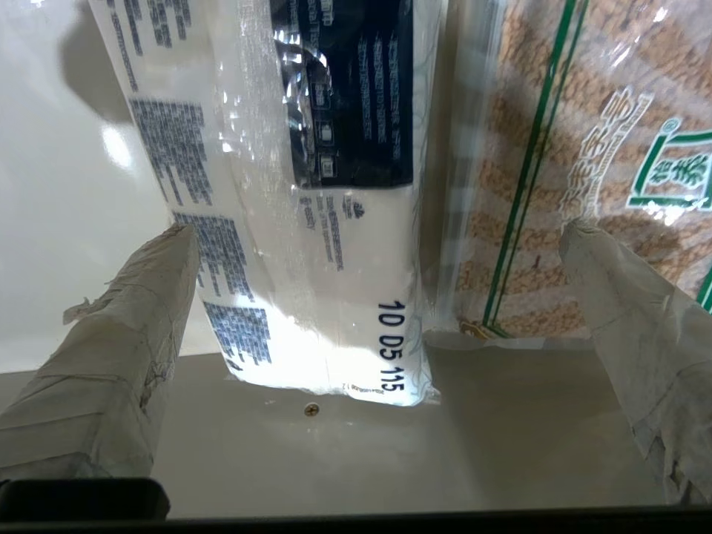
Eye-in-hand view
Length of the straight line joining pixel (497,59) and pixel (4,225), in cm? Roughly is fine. Roughly 21 centimetres.
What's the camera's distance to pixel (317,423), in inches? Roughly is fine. Roughly 9 inches from the viewpoint.
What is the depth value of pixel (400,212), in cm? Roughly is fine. Around 15 centimetres.
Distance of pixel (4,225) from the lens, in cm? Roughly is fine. The camera is 20 centimetres from pixel (4,225).
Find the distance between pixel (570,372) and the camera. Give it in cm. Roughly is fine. Roughly 24 centimetres.
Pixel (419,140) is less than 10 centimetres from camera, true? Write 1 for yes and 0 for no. 0
